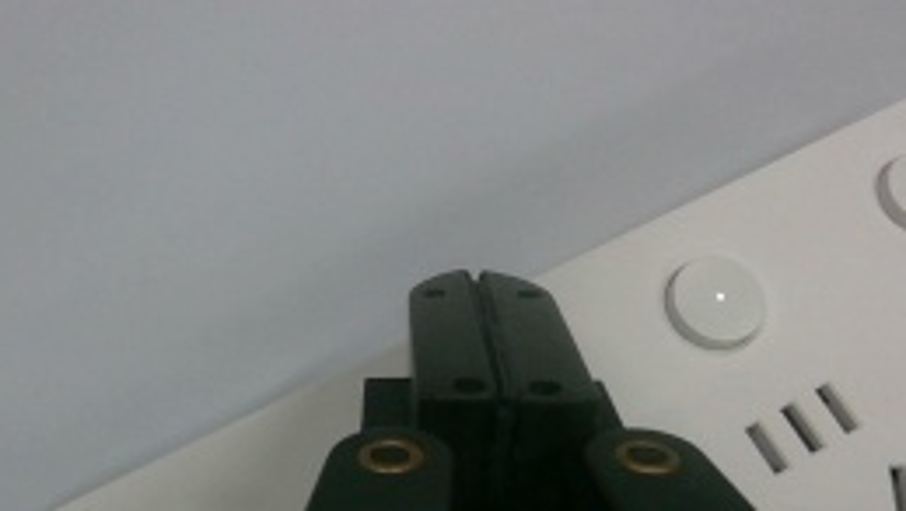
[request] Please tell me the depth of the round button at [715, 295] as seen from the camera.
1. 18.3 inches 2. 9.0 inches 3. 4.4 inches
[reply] 3. 4.4 inches
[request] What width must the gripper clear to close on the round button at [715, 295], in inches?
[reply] 0.5 inches
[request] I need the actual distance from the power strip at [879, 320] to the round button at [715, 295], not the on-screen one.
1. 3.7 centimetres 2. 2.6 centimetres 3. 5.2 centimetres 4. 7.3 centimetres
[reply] 2. 2.6 centimetres
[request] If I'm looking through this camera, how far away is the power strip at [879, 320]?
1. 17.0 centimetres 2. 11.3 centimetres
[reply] 2. 11.3 centimetres
